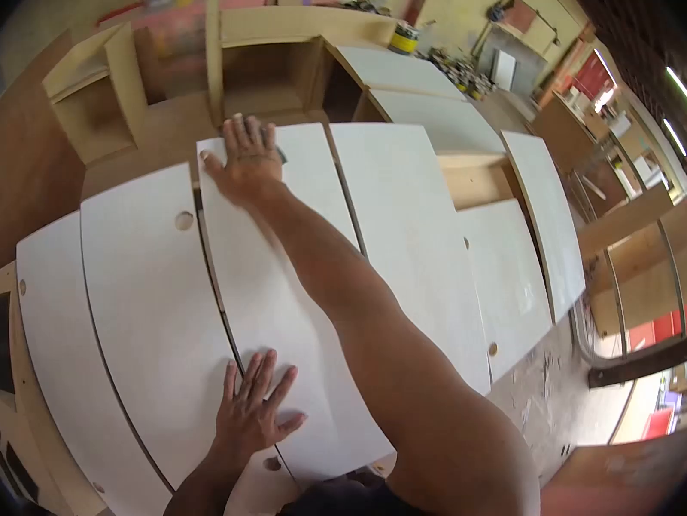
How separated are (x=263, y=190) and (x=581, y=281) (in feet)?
3.82

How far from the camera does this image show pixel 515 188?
71.2 cm

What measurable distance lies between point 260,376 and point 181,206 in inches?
11.63

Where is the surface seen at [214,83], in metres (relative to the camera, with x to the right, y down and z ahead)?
(-0.755, -1.024, 1.159)

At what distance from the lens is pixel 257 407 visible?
33.1 centimetres

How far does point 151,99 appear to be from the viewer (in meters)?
1.49

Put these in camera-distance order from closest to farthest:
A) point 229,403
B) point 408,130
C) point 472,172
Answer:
1. point 229,403
2. point 408,130
3. point 472,172

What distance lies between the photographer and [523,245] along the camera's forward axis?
2.111ft

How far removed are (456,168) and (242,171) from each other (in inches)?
22.02

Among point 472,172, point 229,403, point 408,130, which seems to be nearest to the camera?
point 229,403

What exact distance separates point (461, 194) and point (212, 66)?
4.796 ft

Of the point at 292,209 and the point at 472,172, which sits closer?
the point at 292,209

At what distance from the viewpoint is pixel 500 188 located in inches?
36.04

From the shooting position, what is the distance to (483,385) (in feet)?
1.67

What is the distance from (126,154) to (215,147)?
5.852 ft

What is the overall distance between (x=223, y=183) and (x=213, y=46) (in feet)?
4.33

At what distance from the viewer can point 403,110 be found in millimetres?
952

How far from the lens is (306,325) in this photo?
0.40 meters

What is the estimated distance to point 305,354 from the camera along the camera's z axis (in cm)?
39.8

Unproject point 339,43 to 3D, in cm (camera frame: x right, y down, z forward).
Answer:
(-1.7, -120.4, 112.3)

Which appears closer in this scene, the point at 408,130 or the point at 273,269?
the point at 273,269

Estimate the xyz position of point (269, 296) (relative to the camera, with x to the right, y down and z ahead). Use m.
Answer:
(-0.114, 0.059, 0.394)
